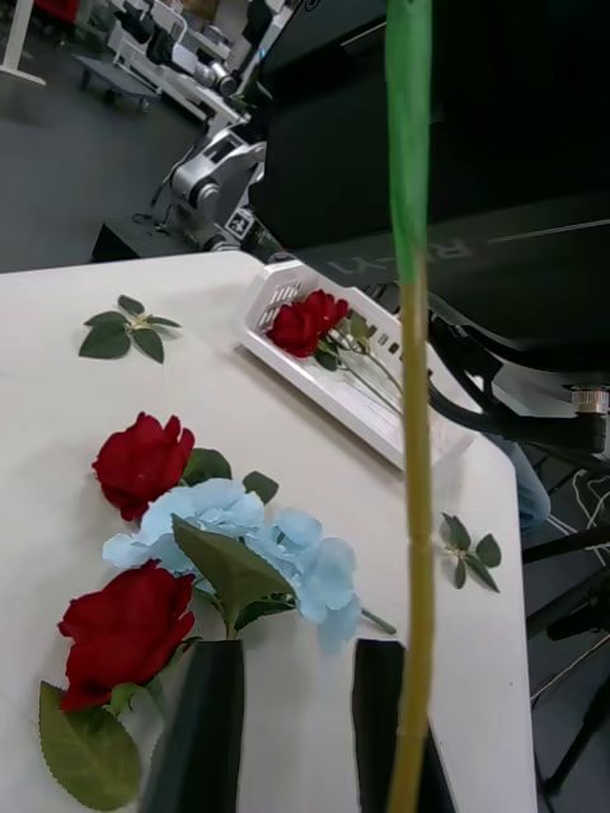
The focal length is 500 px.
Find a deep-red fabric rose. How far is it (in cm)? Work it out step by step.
Pixel: (136, 625)
Edges: (99, 591), (147, 679)
Span in pixels = sqrt((147 - 99)^2 + (679 - 591)^2) = 100 px
True span: about 5.6 cm
Distance = focal length * true span / span in pixels = 500 * 5.6 / 100 = 28.0 cm
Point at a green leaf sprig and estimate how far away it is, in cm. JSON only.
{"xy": [108, 334], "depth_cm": 56.8}
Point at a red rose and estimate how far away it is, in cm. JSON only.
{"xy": [298, 328], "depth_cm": 73.6}
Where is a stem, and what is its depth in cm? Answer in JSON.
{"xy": [386, 625], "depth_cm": 47.1}
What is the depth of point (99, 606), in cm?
28.2
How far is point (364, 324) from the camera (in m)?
0.87
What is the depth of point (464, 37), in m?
0.09
